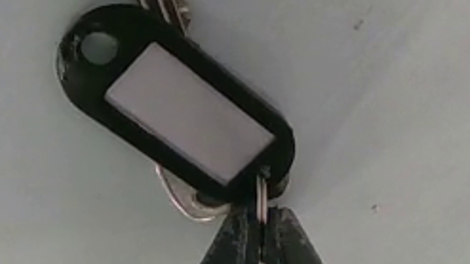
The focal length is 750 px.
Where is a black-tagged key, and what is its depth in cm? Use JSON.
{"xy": [132, 71], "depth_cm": 13.1}
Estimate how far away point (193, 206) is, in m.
0.151
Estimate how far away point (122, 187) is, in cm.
14.7
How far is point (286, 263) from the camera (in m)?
0.108
